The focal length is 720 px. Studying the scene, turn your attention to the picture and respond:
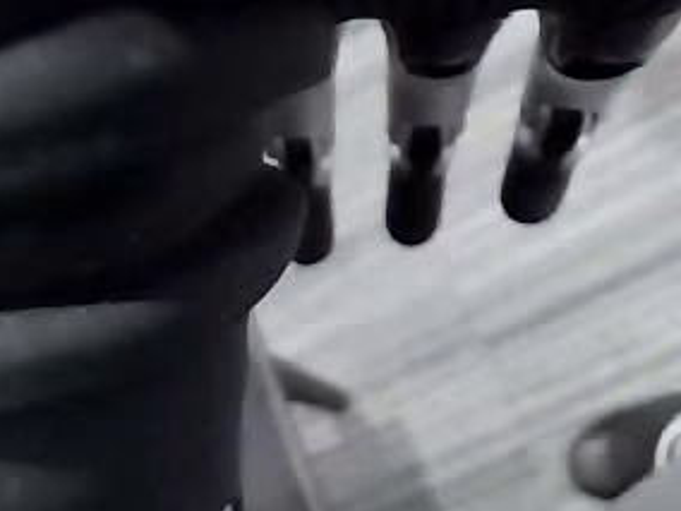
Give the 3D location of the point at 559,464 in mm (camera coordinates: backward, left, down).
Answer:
(-578, -179, 170)

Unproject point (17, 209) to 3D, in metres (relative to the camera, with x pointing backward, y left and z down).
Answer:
(-0.051, 0.022, -0.003)

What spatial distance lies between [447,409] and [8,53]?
0.609 metres

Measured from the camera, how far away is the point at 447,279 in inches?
25.65

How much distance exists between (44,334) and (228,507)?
0.113 feet

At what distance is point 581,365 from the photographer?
58.8cm

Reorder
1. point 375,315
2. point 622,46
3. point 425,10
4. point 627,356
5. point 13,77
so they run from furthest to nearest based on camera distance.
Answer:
1. point 375,315
2. point 627,356
3. point 622,46
4. point 425,10
5. point 13,77

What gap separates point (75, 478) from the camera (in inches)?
2.53

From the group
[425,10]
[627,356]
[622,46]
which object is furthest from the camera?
[627,356]

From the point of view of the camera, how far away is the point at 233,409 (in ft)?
0.244

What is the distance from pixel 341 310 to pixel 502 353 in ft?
0.517

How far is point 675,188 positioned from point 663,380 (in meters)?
0.155

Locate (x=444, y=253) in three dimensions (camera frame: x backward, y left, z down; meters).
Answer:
(-0.657, -0.095, -0.002)

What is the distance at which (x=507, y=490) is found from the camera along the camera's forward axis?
1.938 feet

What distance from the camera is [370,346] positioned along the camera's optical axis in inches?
26.29

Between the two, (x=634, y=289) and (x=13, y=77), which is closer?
(x=13, y=77)

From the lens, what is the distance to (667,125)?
602mm

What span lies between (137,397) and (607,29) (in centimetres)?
8.5

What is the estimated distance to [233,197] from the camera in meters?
0.062

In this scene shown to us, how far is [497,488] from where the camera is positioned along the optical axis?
1.949 ft

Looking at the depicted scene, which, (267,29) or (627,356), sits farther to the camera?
(627,356)

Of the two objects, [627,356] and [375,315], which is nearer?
[627,356]

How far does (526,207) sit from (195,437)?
125 millimetres
